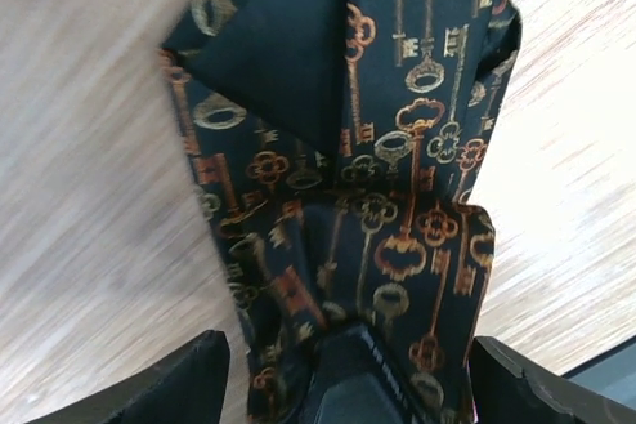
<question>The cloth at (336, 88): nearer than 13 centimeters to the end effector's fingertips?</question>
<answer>yes</answer>
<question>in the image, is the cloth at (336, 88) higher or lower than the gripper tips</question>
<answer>higher</answer>
